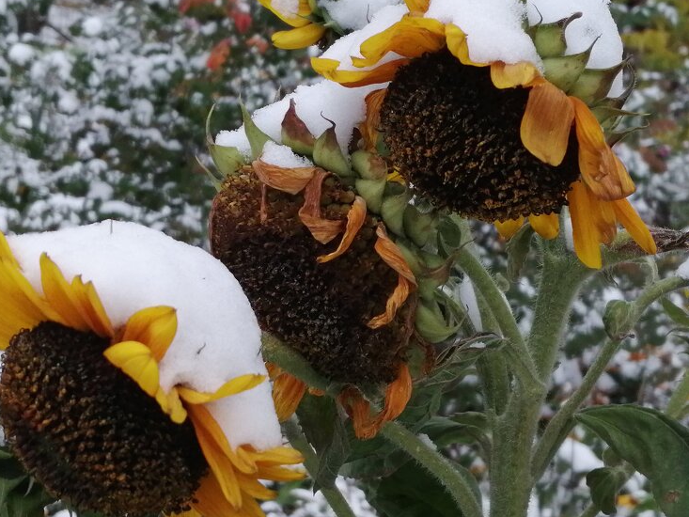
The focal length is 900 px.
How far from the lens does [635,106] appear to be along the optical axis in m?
3.01

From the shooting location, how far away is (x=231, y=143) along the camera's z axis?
592 mm

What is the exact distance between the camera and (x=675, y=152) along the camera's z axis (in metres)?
3.61

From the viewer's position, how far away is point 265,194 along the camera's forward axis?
0.53 metres

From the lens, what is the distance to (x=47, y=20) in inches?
118

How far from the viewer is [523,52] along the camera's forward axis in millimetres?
487

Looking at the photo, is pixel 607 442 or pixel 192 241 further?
pixel 192 241

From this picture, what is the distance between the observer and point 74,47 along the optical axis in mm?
2734

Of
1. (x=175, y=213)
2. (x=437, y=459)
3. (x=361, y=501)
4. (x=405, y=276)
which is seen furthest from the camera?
(x=175, y=213)

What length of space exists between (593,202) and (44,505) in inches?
14.8

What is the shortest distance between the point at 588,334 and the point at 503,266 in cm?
39

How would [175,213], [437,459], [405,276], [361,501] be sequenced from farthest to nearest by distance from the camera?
[175,213] → [361,501] → [437,459] → [405,276]

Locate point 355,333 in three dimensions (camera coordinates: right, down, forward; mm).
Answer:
(7, 43, 519)

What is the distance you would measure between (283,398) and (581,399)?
0.24 metres

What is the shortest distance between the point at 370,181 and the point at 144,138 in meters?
2.11

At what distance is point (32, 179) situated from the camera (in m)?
2.42

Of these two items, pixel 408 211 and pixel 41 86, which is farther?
pixel 41 86

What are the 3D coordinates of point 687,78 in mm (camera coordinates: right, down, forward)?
(1490, -782, 3857)

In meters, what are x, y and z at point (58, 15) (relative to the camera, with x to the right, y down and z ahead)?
(-1.28, -1.09, 4.08)

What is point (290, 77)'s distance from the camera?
284cm

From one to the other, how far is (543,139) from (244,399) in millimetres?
208

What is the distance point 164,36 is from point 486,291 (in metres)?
2.32

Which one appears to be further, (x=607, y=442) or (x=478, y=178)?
(x=607, y=442)
